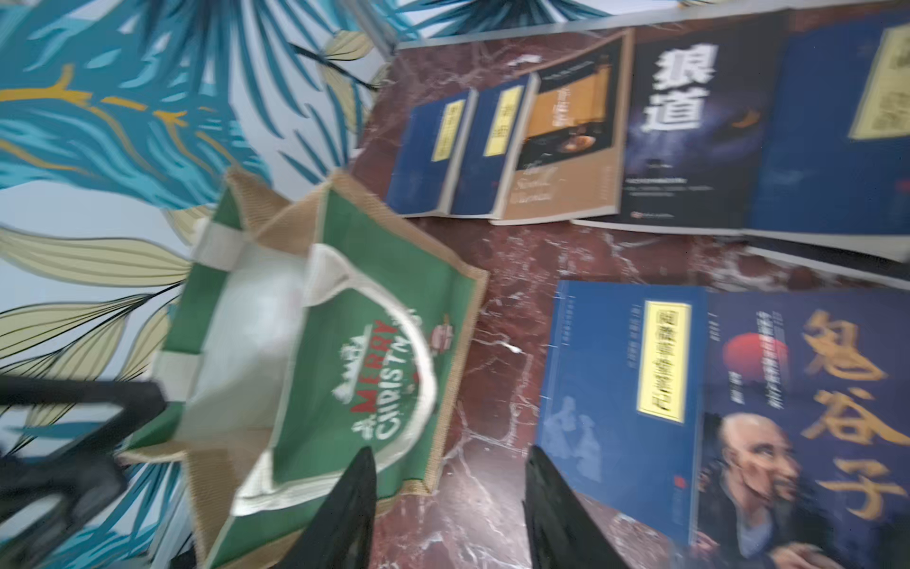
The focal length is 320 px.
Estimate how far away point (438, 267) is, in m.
0.34
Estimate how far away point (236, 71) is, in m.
0.49
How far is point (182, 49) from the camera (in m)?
0.43
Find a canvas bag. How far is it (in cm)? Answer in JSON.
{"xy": [311, 358], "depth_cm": 21.3}
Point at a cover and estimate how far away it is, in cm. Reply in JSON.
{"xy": [617, 429], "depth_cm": 28.8}
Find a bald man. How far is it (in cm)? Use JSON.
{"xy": [756, 530], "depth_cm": 23.4}
